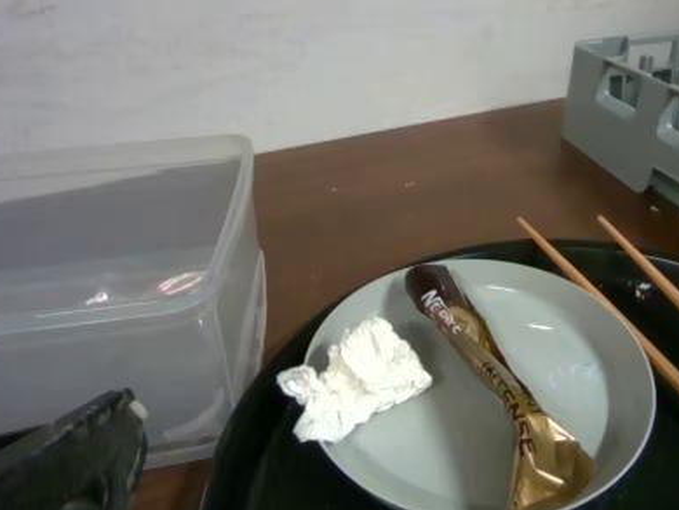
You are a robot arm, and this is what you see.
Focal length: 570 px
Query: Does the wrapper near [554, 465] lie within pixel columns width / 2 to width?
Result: Yes.
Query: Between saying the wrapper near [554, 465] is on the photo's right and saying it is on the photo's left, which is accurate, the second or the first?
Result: The first.
